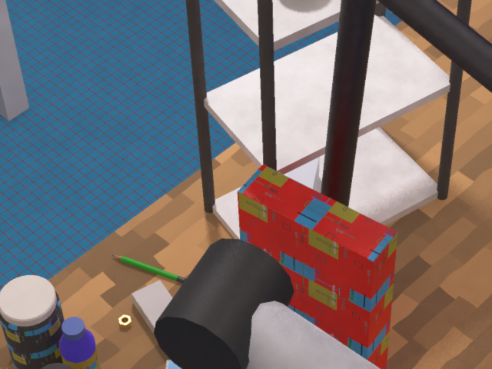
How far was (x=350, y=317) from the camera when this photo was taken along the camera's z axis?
1.675 m

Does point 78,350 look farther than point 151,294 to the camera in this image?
No

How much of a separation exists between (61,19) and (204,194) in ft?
5.969

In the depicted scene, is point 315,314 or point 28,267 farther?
point 28,267

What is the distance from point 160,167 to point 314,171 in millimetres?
1349

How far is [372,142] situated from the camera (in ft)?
6.841

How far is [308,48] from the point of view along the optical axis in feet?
6.228

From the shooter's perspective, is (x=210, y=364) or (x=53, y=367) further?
(x=53, y=367)

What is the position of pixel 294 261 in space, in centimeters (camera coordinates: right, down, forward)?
(6.1, 9.9, 167.1)

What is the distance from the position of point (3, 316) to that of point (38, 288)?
59mm

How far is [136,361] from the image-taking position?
6.038 feet

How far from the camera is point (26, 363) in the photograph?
5.884ft

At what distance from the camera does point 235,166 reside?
2081mm

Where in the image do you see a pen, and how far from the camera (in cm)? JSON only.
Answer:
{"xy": [151, 268], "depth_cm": 193.9}

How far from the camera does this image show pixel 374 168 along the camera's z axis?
2.048 m

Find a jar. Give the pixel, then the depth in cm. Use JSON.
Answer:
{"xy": [31, 321], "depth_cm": 172.7}

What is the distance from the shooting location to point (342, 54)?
1526mm

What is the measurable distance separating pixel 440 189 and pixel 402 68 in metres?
0.234

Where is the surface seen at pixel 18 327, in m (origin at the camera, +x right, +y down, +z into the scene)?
(-0.301, 0.190, 1.736)
